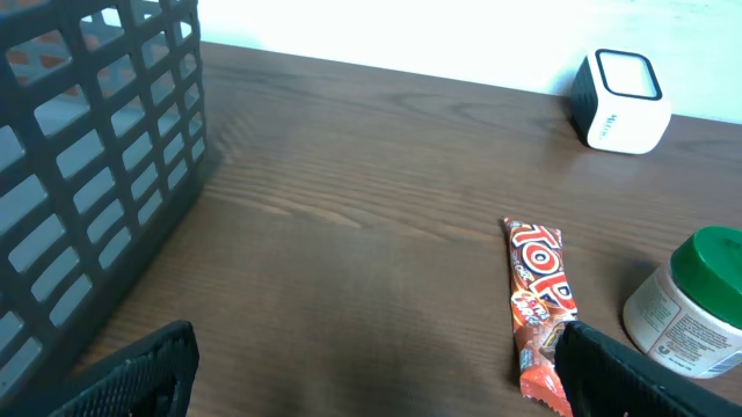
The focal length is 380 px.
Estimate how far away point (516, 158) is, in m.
0.43
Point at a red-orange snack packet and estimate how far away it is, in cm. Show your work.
Pixel: (542, 301)
Edges: (513, 319), (576, 313)
Span in pixels = √((576 − 513)² + (319 − 313)²) = 63 px
Actual span ≈ 4.2 cm
Distance = focal length × actual span ÷ span in pixels = 380 × 4.2 ÷ 63 = 25.3 cm
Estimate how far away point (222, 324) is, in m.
0.25
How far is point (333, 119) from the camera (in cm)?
45.1
